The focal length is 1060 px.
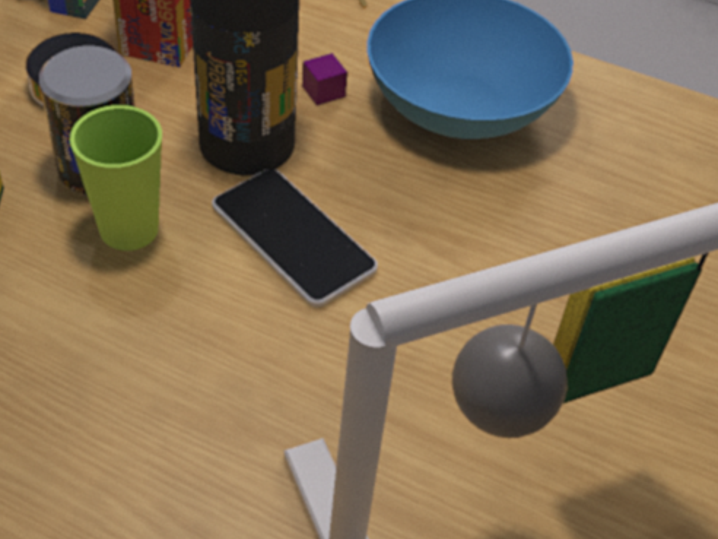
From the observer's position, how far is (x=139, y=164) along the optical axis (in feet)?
2.600

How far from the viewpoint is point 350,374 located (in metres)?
0.547

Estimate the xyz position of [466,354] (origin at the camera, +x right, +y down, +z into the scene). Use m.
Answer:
(0.062, 0.049, 0.618)

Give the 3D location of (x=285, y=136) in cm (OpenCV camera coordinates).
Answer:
(-6.4, -11.6, 92.6)

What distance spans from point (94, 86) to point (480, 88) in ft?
1.257

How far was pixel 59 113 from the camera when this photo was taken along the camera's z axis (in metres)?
0.837

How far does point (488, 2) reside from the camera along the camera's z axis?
103.6cm

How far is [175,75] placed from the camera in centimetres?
102.1

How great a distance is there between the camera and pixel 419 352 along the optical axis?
2.705 feet

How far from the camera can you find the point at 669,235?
56.7 centimetres

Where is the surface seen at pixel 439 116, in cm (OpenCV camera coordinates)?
(7.0, -13.2, 91.8)

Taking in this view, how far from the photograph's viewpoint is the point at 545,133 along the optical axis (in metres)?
1.000

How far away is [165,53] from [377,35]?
20.5 cm

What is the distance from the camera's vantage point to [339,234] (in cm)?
88.8
